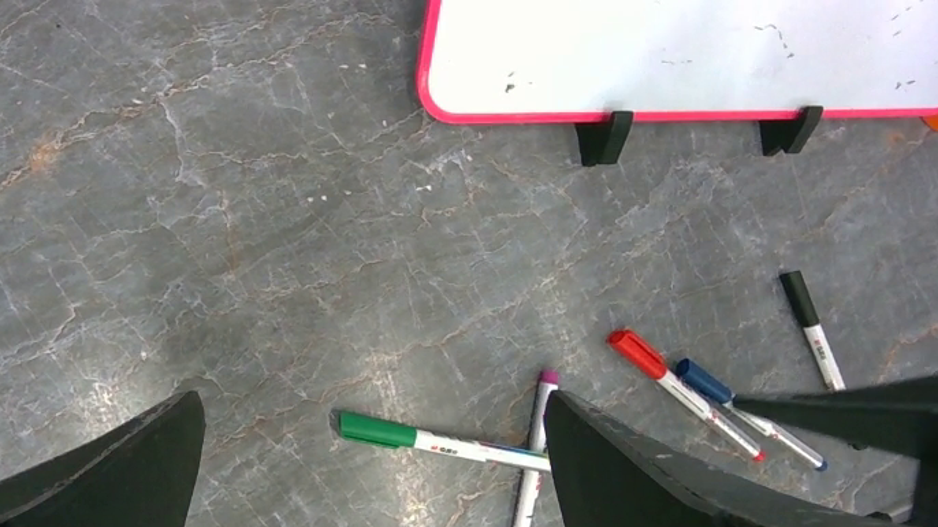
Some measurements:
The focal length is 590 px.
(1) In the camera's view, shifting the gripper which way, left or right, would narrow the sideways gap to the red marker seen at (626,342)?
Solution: right
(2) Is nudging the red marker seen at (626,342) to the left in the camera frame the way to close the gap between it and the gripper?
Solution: yes
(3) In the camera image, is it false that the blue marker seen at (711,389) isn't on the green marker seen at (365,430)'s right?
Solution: yes
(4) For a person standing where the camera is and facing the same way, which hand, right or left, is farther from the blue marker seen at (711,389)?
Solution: left
